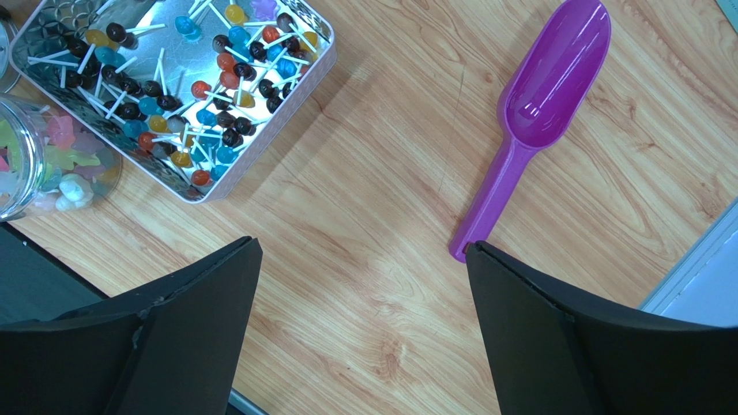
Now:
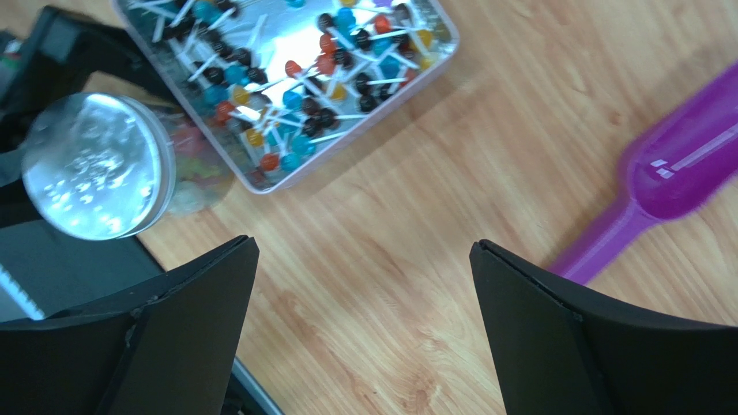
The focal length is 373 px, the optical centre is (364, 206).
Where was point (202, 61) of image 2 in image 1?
[114, 99]
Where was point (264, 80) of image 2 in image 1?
[177, 106]
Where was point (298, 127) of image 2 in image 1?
[219, 138]
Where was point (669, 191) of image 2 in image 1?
[541, 125]
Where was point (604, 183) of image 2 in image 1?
[494, 132]
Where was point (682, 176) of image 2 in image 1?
[547, 109]
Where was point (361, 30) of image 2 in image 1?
[254, 42]
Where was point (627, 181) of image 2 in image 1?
[505, 123]
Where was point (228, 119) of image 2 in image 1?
[152, 147]
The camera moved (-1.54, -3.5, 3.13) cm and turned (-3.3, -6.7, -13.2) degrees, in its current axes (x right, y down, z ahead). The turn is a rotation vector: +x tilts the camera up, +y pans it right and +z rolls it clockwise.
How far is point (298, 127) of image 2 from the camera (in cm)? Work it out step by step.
Same point in image 1: (219, 138)
Lens distortion: small
Corrected for the turn = (219, 138) rotated by (3.3, 6.7, 13.2) degrees = (286, 93)
Disparity in y = 93 - 127 = -34 px
Pixels from centre = 93 - 206 = -113 px
Depth = (focal length · move down - pixels from centre · move ahead) / disparity = (373 · (-3.5) - (-113) · 3.13) / (-34) = (-1305.5 - (-353.69)) / (-34) = -951.81 / (-34) = 28.0 cm
